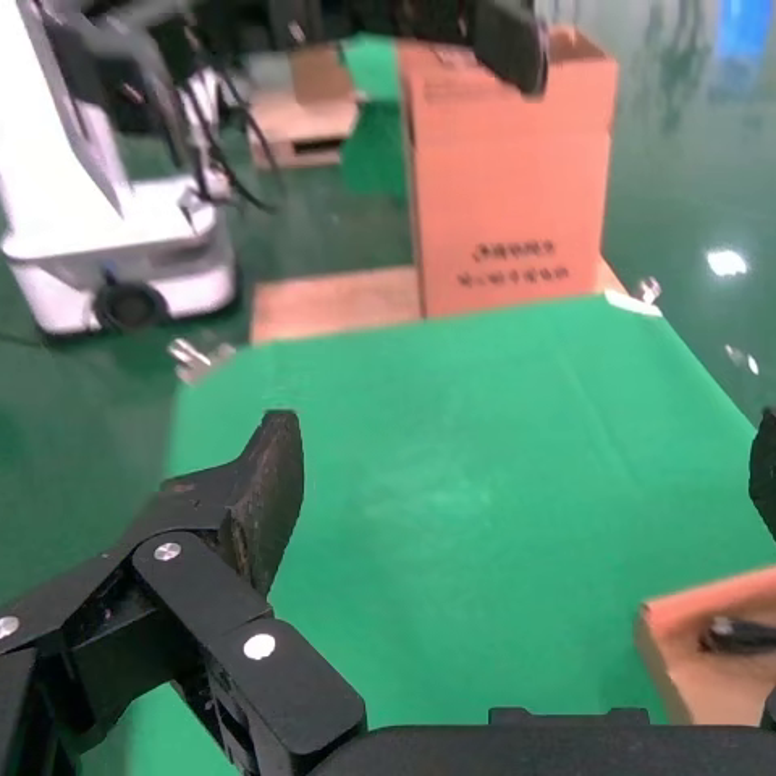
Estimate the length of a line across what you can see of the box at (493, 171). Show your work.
Real span ≈ 39.0 cm
Opposite edges: (409, 179), (607, 162)
Span in the image = √((607 - 409)² + (179 - 162)²) = 199 px
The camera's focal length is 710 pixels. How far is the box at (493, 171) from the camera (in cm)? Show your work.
Distance = focal length × real span / span in the image = 710 × 39.0 / 199 = 139.1 cm
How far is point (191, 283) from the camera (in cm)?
200.3
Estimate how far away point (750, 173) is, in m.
2.576
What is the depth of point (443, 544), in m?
0.613
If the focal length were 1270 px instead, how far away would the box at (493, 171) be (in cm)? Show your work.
Distance = focal length × real span / span in the image = 1270 × 39.0 / 199 = 248.9 cm
